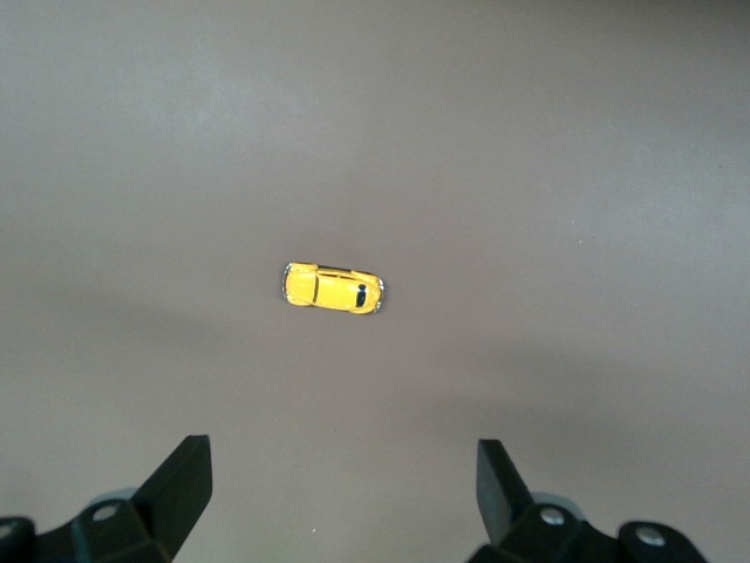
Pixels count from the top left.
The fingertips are 36.4 cm off the tabletop.
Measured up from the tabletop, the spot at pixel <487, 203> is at 0.0 cm.
